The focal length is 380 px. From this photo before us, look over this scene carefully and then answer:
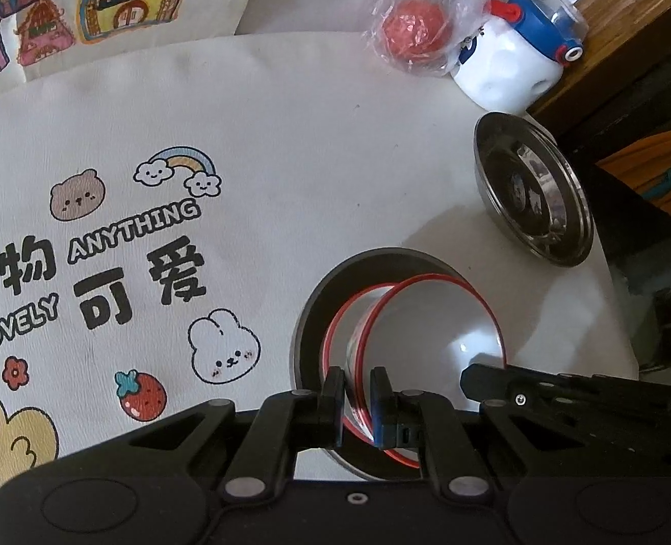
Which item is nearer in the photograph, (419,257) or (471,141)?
(419,257)

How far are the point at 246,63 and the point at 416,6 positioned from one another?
0.17 metres

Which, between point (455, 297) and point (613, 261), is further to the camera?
point (613, 261)

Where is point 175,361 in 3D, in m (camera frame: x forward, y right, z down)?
(0.192, -0.088, 0.048)

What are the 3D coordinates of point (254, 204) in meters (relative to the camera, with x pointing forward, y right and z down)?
(0.241, -0.053, -0.044)

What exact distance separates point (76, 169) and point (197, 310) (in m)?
0.13

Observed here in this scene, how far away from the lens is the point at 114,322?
0.607 feet

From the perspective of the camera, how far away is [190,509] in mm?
50

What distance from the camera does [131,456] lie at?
63 mm

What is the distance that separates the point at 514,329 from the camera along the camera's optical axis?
0.29 meters

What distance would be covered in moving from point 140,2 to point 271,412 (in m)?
0.29

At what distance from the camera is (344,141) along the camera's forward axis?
0.29 meters

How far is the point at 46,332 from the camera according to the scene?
0.17 meters

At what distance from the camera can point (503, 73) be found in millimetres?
324

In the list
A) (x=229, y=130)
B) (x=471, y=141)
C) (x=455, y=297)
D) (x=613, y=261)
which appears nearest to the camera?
(x=455, y=297)

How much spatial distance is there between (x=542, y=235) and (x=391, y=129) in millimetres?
172

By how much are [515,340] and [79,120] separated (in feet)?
1.23

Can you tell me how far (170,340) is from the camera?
195 millimetres

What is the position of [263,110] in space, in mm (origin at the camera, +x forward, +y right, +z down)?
(269, -56, -123)

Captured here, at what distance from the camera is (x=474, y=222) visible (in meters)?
0.31

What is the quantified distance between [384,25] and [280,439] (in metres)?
0.37

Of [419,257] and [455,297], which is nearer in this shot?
[455,297]

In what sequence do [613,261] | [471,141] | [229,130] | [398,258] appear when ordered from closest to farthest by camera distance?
[398,258] → [229,130] → [471,141] → [613,261]
